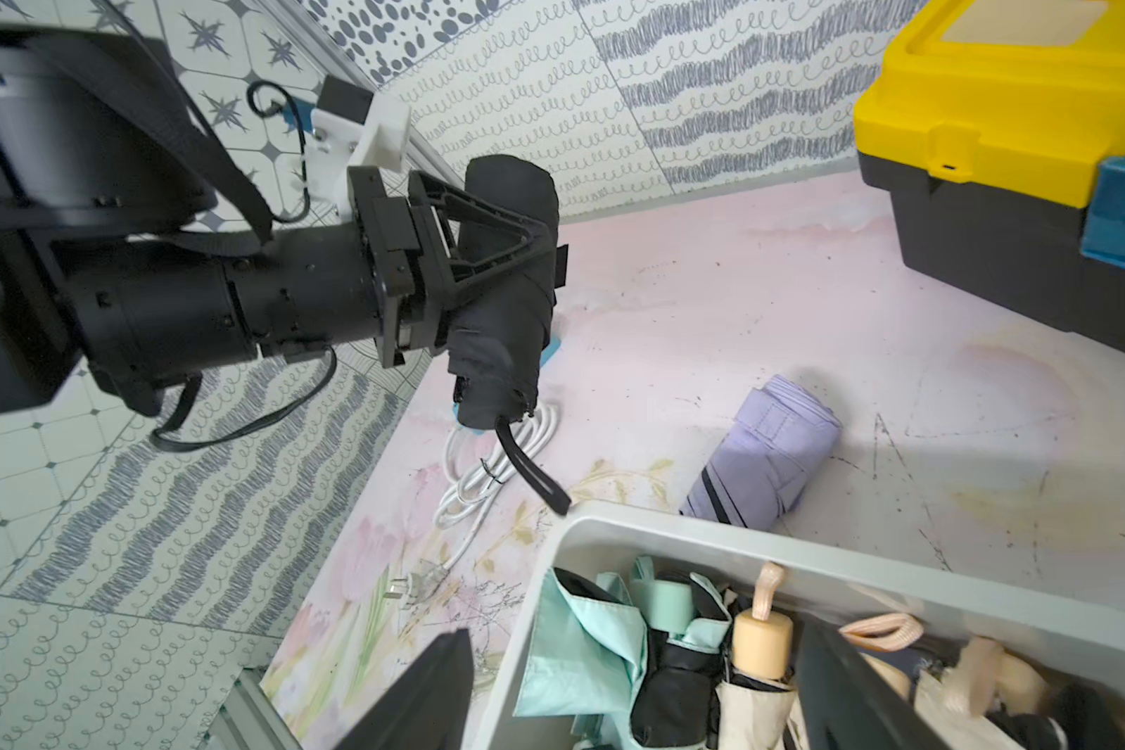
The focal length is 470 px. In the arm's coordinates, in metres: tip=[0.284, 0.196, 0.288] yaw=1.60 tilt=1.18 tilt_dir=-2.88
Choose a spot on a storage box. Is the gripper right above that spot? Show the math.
Storage box: at (691, 530)
Spot straight below the gripper: (851, 738)
Error right in the picture ≈ -0.036 m
Error up in the picture ≈ 0.075 m
Picture right, in the arm's axes = (cos(yaw), sin(yaw)) = (cos(1.60), sin(1.60)) = (-0.029, 1.000)
Picture up, in the arm's axes = (-sin(yaw), cos(yaw)) = (-1.000, -0.029)
Move = error right × picture right + error up × picture up = -0.036 × (-0.029, 1.000) + 0.075 × (-1.000, -0.029) = (-0.074, -0.038) m
Target = tip + move = (0.284, 0.196) + (-0.074, -0.038) = (0.210, 0.158) m
Length of the move = √((-0.074)² + (-0.038)²) = 0.083 m
Lined up (within 0.02 m)? 0.083 ≥ 0.02, so no
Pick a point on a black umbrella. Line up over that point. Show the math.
Black umbrella: at (506, 323)
Spot straight below the gripper: (851, 738)
Error right in the picture ≈ -0.105 m
Error up in the picture ≈ 0.170 m
Picture right, in the arm's axes = (cos(yaw), sin(yaw)) = (cos(1.60), sin(1.60)) = (-0.029, 1.000)
Picture up, in the arm's axes = (-sin(yaw), cos(yaw)) = (-1.000, -0.029)
Move = error right × picture right + error up × picture up = -0.105 × (-0.029, 1.000) + 0.170 × (-1.000, -0.029) = (-0.167, -0.110) m
Target = tip + move = (0.284, 0.196) + (-0.167, -0.110) = (0.117, 0.086) m
Length of the move = √((-0.167)² + (-0.110)²) = 0.200 m
Lined up before the move (within 0.02 m)? 0.200 ≥ 0.02, so no
